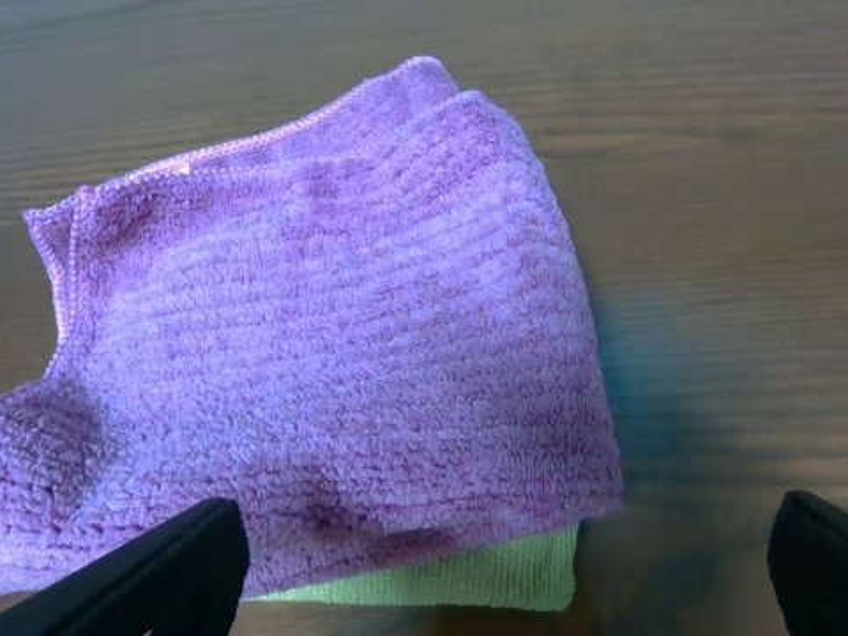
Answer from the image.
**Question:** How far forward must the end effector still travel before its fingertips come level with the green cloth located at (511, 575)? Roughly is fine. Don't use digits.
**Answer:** forty millimetres

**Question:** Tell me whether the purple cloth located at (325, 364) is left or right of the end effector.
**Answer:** left

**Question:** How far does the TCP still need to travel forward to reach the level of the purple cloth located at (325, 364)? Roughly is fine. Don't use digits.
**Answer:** sixty-nine millimetres

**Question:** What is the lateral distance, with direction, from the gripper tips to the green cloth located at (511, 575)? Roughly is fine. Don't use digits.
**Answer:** five millimetres to the right

